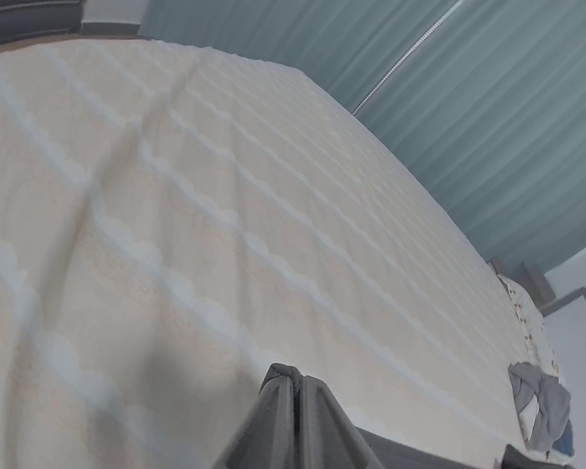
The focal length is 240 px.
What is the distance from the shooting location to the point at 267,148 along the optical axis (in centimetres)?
33.1

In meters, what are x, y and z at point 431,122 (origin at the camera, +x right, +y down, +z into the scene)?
(0.723, -0.602, 1.134)

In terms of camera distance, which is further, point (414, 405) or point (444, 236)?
point (444, 236)

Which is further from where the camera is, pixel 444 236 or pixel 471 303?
pixel 444 236

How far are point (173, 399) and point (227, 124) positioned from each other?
312 millimetres

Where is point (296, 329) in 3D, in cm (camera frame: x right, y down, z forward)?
(0.2, 7.2, 18.0)

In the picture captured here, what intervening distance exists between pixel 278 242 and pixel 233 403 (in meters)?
0.142

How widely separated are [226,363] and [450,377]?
313 mm

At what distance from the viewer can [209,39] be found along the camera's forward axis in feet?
4.233

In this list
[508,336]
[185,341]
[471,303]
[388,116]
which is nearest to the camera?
[185,341]

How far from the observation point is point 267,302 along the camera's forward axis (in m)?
0.179

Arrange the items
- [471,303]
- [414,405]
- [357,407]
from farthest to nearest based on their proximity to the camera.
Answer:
1. [471,303]
2. [414,405]
3. [357,407]

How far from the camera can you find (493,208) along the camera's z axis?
1.219 meters

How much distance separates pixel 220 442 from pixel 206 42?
1882mm

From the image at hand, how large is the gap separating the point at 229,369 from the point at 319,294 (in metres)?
0.110

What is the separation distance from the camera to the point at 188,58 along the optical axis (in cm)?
39.2

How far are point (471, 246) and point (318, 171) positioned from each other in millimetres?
1034

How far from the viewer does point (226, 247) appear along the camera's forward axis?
0.618 feet

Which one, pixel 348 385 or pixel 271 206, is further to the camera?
pixel 271 206

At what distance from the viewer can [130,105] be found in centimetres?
22.3

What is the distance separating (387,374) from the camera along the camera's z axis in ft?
0.674

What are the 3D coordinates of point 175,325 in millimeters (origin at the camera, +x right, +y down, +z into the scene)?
(-70, 53, 131)

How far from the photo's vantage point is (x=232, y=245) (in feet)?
0.634
